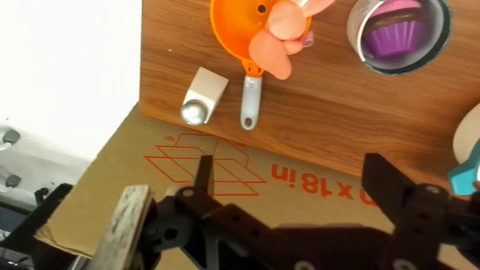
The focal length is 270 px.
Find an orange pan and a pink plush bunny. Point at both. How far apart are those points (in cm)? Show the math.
Orange pan: pixel (239, 16), depth ~ 27.1 cm
Pink plush bunny: pixel (279, 41), depth ~ 24.2 cm
Difference in the image plane ~ 5.0 cm
Depth difference = 27.1 - 24.2 = 2.9 cm
Total distance = sqrt(difference in the image plane**2 + depth difference**2) = sqrt(5.0**2 + 2.9**2) = 5.8 cm
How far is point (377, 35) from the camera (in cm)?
21.8
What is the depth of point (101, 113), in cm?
129.7
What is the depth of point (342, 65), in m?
0.290
